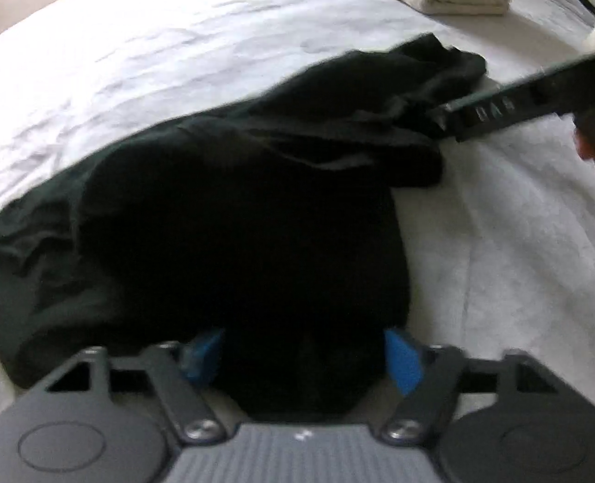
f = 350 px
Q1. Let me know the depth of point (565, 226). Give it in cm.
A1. ~17.8 centimeters

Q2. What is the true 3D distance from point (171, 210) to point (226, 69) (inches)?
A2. ~8.7 inches

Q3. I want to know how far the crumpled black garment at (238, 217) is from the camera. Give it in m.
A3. ~0.144 meters

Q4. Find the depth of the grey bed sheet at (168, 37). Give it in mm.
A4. ~366 millimeters

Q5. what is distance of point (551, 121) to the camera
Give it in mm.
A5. ~240 millimeters

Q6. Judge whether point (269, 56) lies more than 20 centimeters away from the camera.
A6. yes

